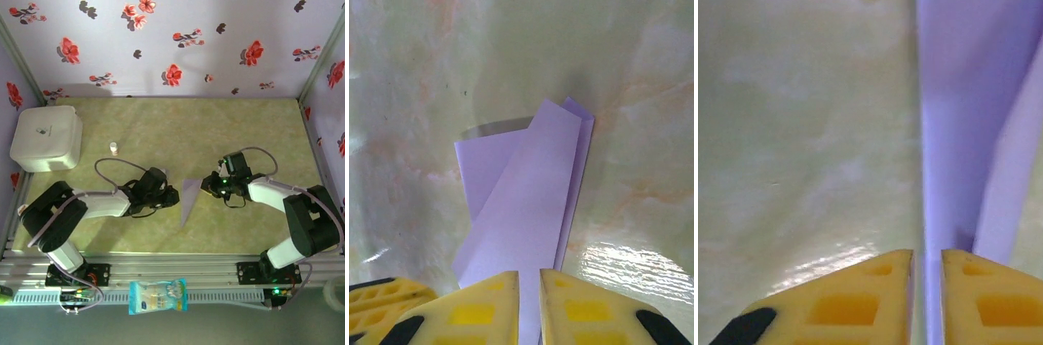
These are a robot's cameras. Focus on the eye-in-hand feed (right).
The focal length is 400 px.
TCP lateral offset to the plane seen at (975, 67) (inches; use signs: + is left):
-0.6
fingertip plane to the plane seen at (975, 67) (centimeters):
6.1
